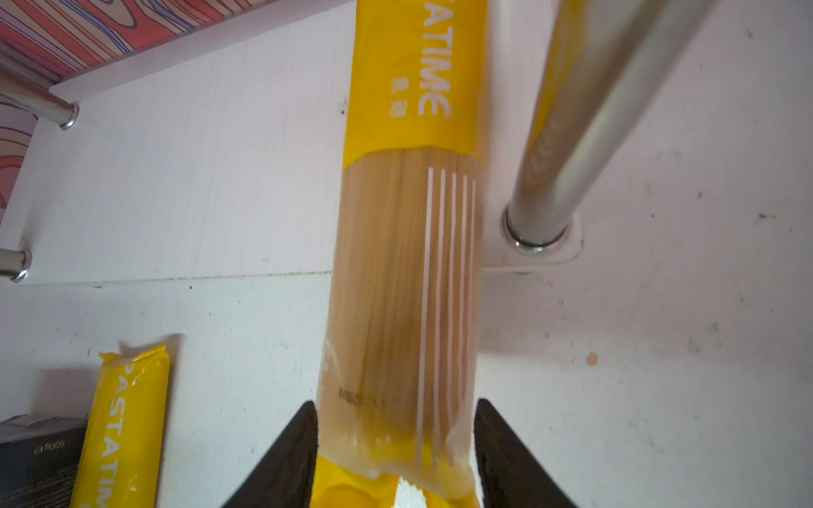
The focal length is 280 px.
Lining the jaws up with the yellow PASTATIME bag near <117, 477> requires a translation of 0.224 metres left and 0.174 metres down.
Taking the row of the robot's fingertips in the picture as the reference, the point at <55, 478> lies below it.
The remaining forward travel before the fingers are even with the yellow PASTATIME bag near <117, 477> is 0.072 metres.
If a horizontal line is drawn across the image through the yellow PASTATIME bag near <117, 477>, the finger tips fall above it.
